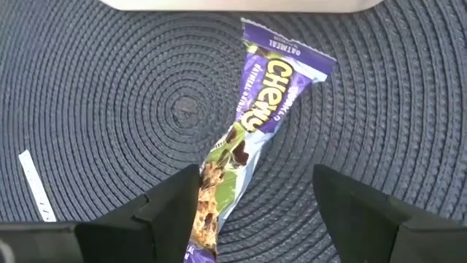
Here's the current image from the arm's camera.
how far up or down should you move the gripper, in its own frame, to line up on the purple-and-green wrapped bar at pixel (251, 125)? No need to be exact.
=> Move the gripper 2cm up.
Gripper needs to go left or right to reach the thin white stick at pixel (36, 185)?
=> I'm going with left.
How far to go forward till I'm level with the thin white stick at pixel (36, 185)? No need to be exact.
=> About 5cm.
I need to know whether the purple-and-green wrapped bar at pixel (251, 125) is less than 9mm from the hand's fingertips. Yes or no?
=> no
